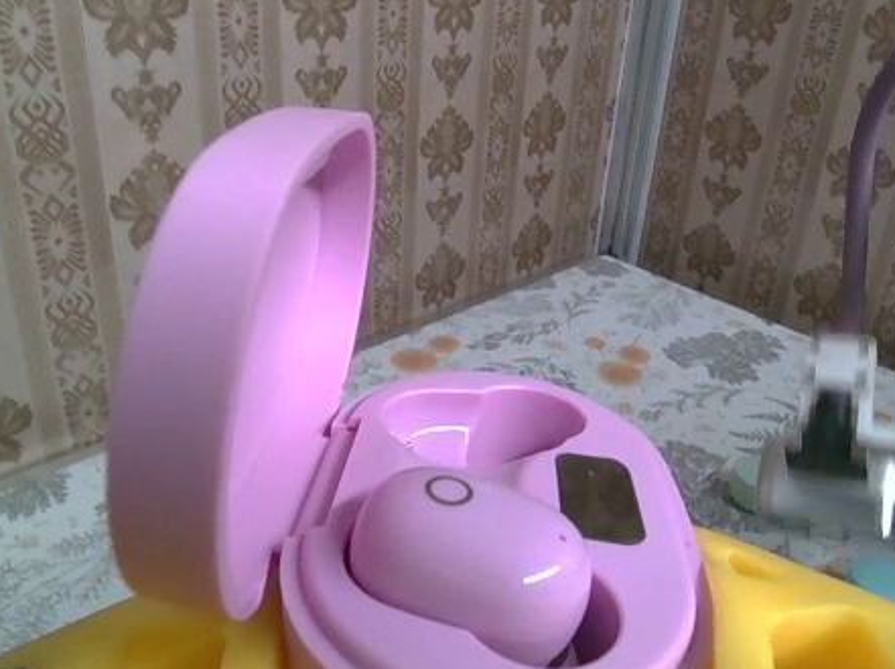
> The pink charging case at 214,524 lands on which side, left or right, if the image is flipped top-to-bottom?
left
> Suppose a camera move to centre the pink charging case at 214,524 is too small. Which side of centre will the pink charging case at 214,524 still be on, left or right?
left
